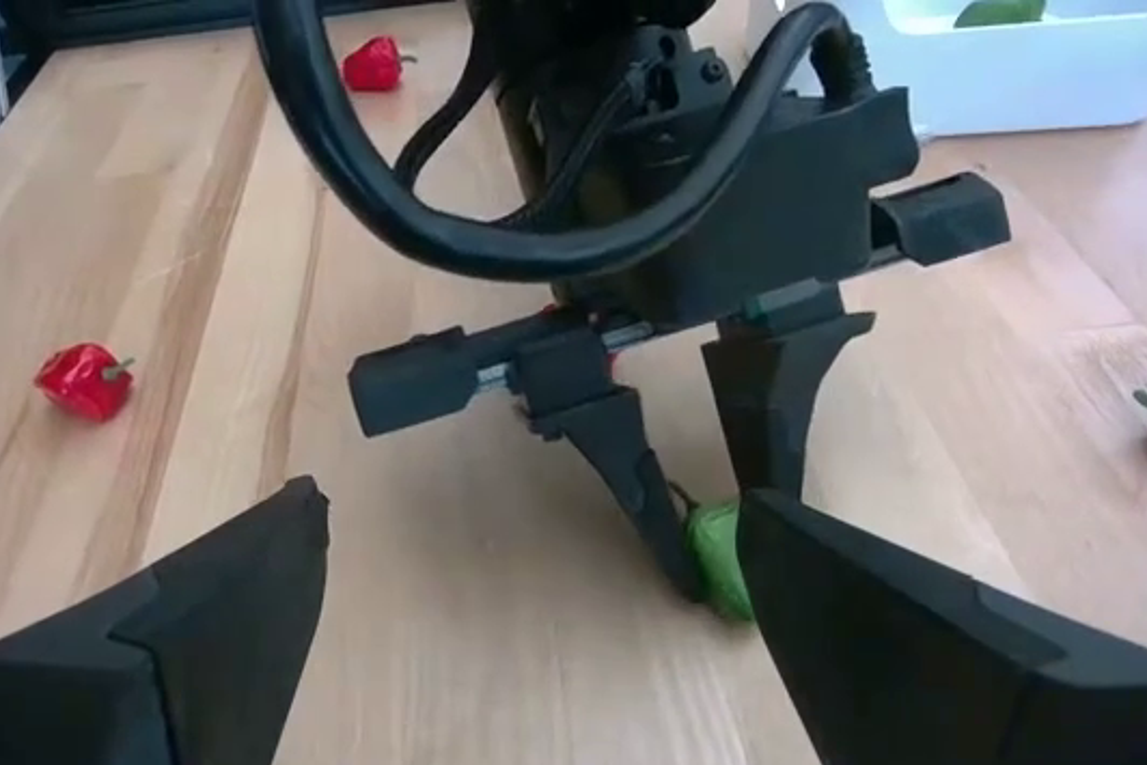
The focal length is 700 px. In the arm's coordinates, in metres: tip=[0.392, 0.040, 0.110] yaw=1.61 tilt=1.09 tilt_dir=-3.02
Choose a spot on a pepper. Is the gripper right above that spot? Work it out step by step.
Pepper: pixel (83, 380)
Spot straight below the gripper: (578, 726)
Gap right in the image ≈ -0.179 m
Gap up in the image ≈ 0.123 m
Image right, in the arm's axes = (cos(yaw), sin(yaw)) = (cos(1.61), sin(1.61)) = (-0.039, 0.999)
Image up, in the arm's axes = (-sin(yaw), cos(yaw)) = (-0.999, -0.039)
Move = gap right × image right + gap up × image up = -0.179 × (-0.039, 0.999) + 0.123 × (-0.999, -0.039) = (-0.116, -0.184) m
New position = tip + move = (0.392, 0.040) + (-0.116, -0.184) = (0.276, -0.144) m
Distance to move = √((-0.116)² + (-0.184)²) = 0.218 m
Lined up (within 0.02 m)? 0.218 ≥ 0.02, so no
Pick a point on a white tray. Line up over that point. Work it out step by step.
White tray: pixel (1061, 74)
Spot straight below the gripper: (578, 726)
Gap right in the image ≈ 0.242 m
Gap up in the image ≈ 0.261 m
Image right, in the arm's axes = (cos(yaw), sin(yaw)) = (cos(1.61), sin(1.61)) = (-0.039, 0.999)
Image up, in the arm's axes = (-sin(yaw), cos(yaw)) = (-0.999, -0.039)
Move = gap right × image right + gap up × image up = 0.242 × (-0.039, 0.999) + 0.261 × (-0.999, -0.039) = (-0.270, 0.232) m
New position = tip + move = (0.392, 0.040) + (-0.270, 0.232) = (0.122, 0.272) m
Distance to move = √((-0.270)² + 0.232²) = 0.356 m
Lined up already (within 0.02 m)? 0.356 ≥ 0.02, so no
